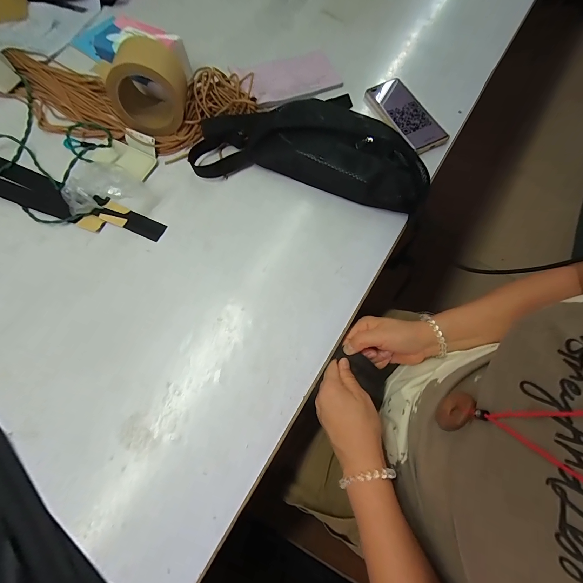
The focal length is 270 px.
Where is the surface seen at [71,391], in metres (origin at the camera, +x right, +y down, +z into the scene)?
(-0.271, 0.123, 0.336)

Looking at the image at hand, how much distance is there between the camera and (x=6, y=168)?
1.451 feet

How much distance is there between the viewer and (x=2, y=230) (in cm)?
41.0

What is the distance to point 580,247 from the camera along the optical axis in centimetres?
137.1

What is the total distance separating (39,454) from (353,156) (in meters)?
0.556

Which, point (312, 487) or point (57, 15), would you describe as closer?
point (312, 487)

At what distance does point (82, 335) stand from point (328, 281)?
1.133ft

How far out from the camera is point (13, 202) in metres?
0.418

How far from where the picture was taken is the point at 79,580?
0.921 ft

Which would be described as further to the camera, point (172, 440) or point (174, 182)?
point (174, 182)

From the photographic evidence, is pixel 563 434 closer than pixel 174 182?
Yes

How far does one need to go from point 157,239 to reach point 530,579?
48.5 centimetres

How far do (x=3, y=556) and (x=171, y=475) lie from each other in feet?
0.566

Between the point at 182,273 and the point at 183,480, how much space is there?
0.256 m

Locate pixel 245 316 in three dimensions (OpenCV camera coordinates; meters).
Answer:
(-0.064, 0.035, 0.379)

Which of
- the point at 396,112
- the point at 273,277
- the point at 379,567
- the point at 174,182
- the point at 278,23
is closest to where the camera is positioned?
the point at 379,567

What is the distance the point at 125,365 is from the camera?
1.144ft

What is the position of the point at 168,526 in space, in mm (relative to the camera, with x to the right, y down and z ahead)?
(-136, 259, 302)

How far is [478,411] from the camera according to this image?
0.711 feet

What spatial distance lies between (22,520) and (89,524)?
0.068m

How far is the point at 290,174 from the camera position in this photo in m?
0.442

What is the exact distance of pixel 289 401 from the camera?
1.130 feet

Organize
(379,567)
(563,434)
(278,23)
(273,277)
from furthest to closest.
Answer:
(278,23) > (273,277) > (379,567) > (563,434)
